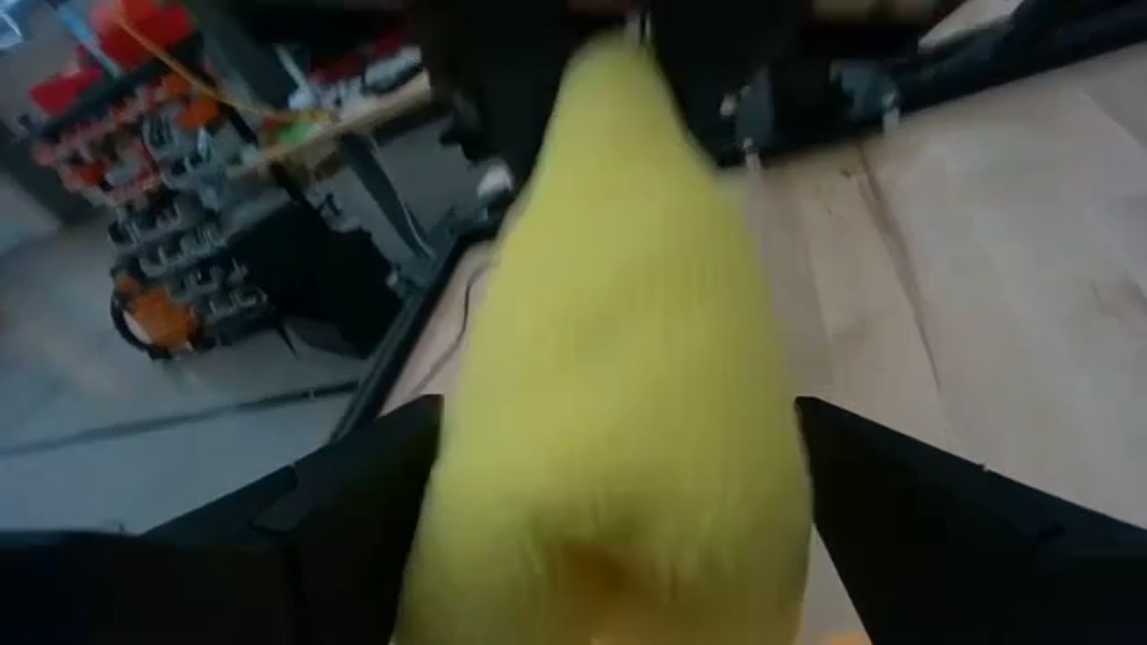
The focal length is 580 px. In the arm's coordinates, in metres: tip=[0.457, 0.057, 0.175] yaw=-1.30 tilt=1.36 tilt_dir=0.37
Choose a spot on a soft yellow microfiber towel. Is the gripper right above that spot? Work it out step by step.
Soft yellow microfiber towel: pixel (615, 525)
Where the gripper would land: (631, 429)
Error right in the picture ≈ 0.005 m (measured parallel to the ground, though from here the point appears left of the landing spot)
Error up in the picture ≈ -0.042 m
Picture right, in the arm's axes = (cos(yaw), sin(yaw)) = (cos(-1.30), sin(-1.30)) = (0.267, -0.964)
Picture up, in the arm's axes = (-sin(yaw), cos(yaw)) = (0.964, 0.267)
Move = error right · picture right + error up · picture up = 0.005 · (0.267, -0.964) + (-0.042) · (0.964, 0.267) = (-0.039, -0.016) m
Goal = tip + move = (0.457, 0.057) + (-0.039, -0.016) = (0.418, 0.041) m
Distance to move = √((-0.039)² + (-0.016)²) = 0.042 m
Lined up (within 0.02 m)? 0.042 ≥ 0.02, so no
